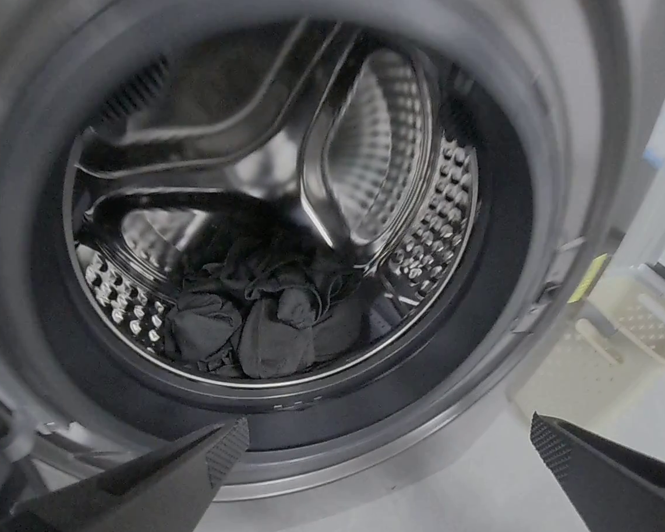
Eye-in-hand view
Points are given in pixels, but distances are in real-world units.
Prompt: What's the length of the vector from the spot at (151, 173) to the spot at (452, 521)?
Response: About 71.6cm

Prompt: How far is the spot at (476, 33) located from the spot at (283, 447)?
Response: About 30.2cm

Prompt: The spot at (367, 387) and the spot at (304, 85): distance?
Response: About 33.4cm

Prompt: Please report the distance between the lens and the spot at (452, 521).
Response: About 40.9cm

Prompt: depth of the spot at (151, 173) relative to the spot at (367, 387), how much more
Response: About 5.9cm

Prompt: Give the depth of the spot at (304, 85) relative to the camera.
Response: About 31.8cm

